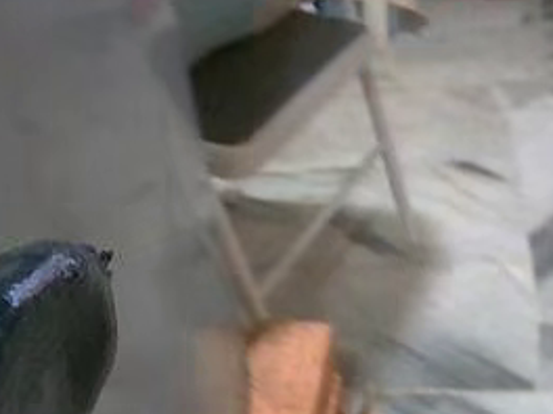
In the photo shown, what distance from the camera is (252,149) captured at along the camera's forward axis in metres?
0.948

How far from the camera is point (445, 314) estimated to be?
4.098ft

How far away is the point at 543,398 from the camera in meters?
1.097

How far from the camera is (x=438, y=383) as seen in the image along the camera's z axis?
3.732 feet

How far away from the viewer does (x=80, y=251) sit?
106mm
